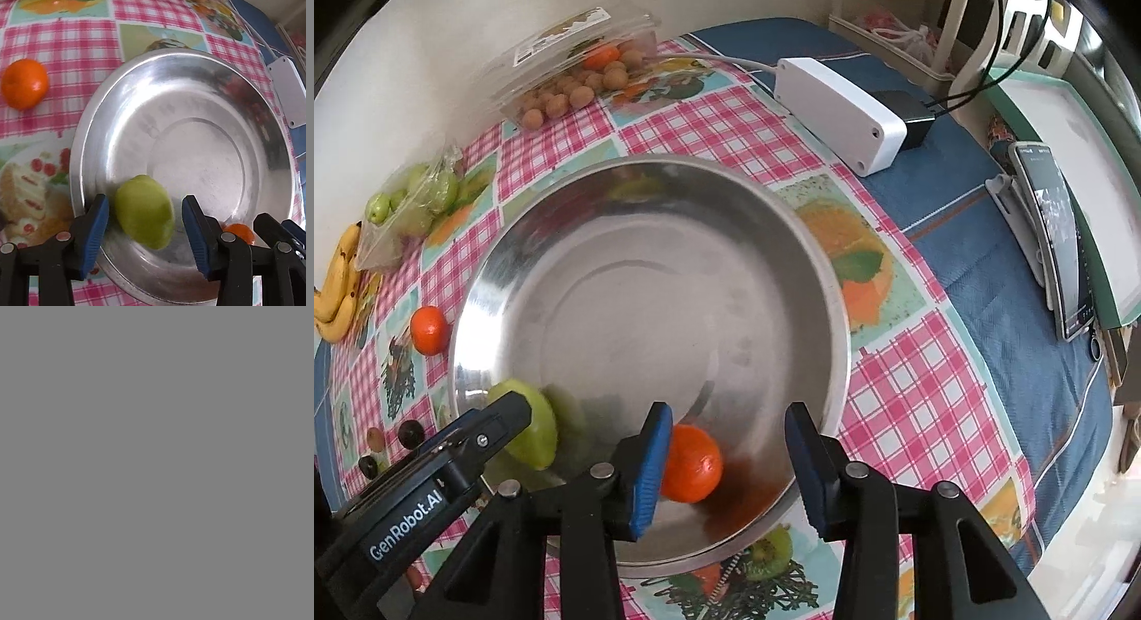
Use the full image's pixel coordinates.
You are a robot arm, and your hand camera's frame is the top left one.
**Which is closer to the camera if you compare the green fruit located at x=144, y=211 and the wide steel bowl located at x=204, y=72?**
green fruit

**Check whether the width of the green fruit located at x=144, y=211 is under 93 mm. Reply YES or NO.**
YES

